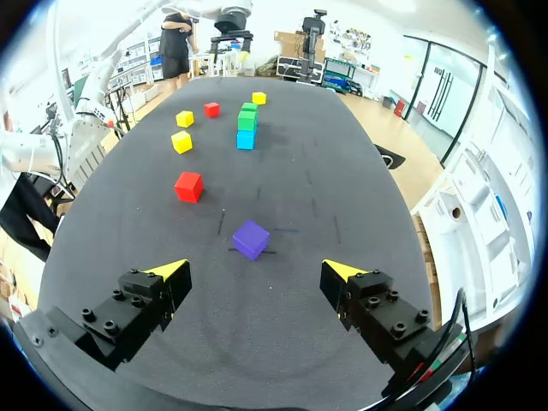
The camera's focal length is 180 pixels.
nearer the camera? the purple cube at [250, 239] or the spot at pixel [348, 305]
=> The spot at pixel [348, 305] is closer to the camera.
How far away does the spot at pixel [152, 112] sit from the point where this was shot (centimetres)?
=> Approximately 46.2 cm.
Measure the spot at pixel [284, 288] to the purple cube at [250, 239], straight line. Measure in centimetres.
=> It's about 6.8 cm.
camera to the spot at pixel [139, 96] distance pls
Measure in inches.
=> The depth is 88.6 in.
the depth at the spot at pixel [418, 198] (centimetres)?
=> The spot at pixel [418, 198] sits about 135.8 cm away.
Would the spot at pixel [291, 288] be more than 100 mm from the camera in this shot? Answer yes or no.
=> yes
